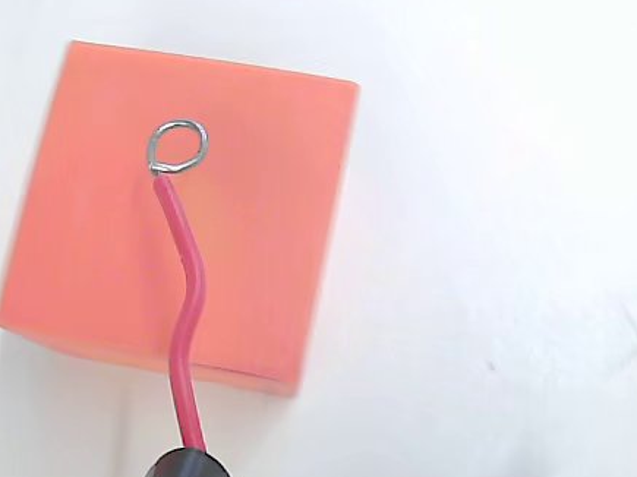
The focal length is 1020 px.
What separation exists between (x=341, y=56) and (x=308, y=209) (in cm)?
6.5

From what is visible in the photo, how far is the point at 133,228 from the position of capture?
0.152 metres

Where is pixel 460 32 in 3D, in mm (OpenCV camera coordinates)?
(30, -44, 211)

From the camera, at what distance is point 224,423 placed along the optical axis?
19.1cm

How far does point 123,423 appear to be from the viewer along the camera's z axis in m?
0.190

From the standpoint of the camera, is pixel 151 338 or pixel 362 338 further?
pixel 362 338

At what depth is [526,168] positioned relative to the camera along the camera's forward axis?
205 millimetres

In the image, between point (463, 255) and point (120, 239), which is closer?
point (120, 239)

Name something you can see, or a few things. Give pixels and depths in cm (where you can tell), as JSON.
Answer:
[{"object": "orange cube", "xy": [258, 221], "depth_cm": 15.3}, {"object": "thin red wire", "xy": [186, 309]}]

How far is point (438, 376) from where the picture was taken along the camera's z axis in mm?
195

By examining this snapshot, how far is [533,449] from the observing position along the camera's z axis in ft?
0.632

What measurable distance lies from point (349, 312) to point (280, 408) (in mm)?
23

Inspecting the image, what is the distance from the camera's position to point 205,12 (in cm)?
20.9

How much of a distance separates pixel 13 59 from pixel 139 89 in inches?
2.48

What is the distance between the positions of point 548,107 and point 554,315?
0.044 metres

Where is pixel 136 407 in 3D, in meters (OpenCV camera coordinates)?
(-0.035, 0.032, 0.190)

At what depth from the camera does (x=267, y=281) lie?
0.151 m
